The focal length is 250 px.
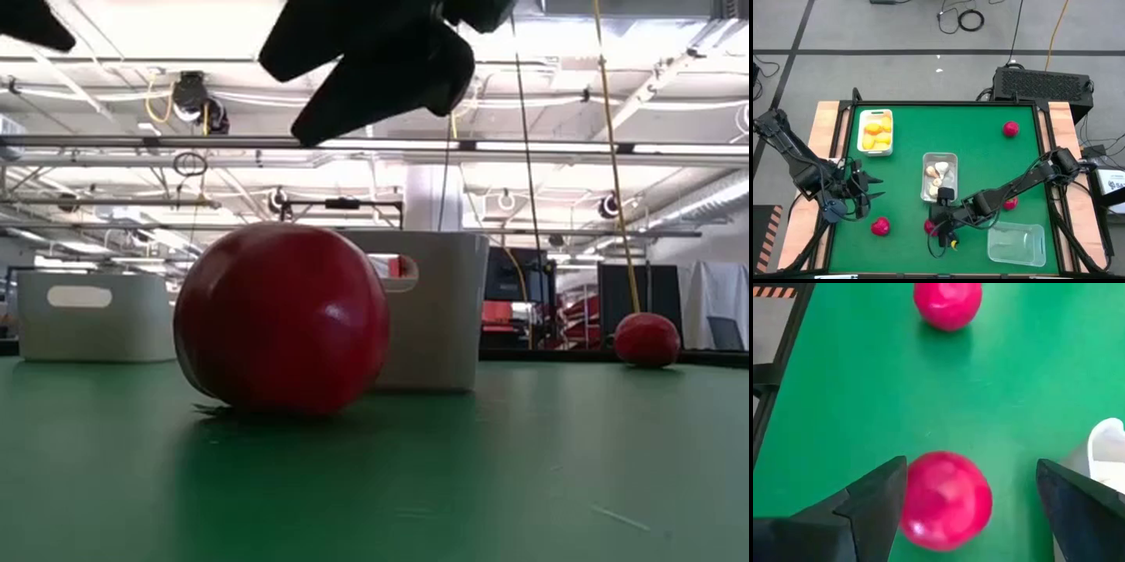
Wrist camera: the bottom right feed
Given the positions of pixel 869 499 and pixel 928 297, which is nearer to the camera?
pixel 869 499

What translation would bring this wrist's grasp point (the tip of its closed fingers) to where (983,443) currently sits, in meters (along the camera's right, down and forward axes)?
(0.025, -0.001, 0.121)

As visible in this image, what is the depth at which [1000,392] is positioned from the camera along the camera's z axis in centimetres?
24.9

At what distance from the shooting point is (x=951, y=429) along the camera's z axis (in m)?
0.235

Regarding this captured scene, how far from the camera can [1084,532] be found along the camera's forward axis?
0.072m

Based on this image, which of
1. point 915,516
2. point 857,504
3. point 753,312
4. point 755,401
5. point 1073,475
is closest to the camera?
point 857,504

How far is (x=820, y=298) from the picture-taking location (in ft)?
0.977

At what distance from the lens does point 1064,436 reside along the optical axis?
0.755 feet

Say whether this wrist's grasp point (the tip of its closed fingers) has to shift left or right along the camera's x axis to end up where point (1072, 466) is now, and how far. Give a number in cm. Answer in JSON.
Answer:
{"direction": "right", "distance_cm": 7.3}

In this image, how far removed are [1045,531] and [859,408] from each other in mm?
197

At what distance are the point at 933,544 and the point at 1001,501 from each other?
0.259 ft

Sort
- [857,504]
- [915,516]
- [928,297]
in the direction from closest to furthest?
[857,504] < [915,516] < [928,297]

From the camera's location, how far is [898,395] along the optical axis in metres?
0.249

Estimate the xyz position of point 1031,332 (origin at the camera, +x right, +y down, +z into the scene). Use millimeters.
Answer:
(104, -101, 277)

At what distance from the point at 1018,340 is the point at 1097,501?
0.782 feet

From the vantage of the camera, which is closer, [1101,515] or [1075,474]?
[1101,515]

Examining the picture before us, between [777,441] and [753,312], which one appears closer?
[777,441]

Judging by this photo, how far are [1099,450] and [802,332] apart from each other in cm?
31.4

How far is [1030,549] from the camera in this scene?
195 millimetres

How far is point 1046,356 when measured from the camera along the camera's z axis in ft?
0.866

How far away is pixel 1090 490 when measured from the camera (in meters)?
0.073

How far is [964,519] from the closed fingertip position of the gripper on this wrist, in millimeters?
59

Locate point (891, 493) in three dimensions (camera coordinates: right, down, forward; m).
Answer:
(-0.016, 0.024, 0.084)

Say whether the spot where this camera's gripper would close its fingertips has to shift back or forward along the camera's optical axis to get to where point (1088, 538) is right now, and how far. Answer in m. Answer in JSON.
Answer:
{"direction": "back", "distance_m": 0.037}

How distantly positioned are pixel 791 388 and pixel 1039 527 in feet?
0.860

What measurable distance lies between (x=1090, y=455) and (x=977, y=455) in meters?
0.100

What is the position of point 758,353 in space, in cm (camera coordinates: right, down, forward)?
(-18.9, -7.2, 27.1)
